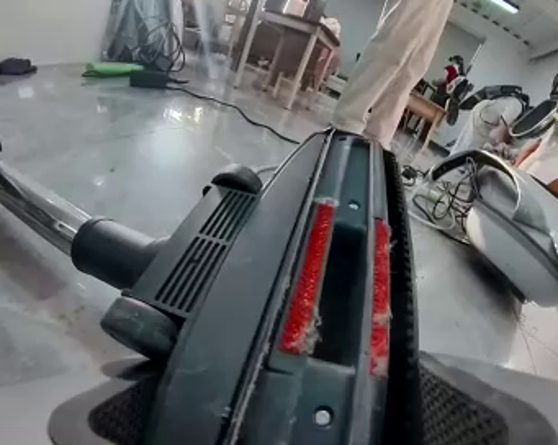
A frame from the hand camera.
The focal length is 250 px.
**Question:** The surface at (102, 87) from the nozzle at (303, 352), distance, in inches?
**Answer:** 33.5 inches

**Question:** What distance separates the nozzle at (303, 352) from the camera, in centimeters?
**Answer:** 7.3 centimeters

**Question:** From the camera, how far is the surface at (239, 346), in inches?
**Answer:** 2.9 inches

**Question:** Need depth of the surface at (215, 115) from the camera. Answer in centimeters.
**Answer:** 64.8 centimeters

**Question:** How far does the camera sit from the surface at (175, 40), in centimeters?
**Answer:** 95.9 centimeters

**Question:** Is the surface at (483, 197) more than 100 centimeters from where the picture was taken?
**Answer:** No

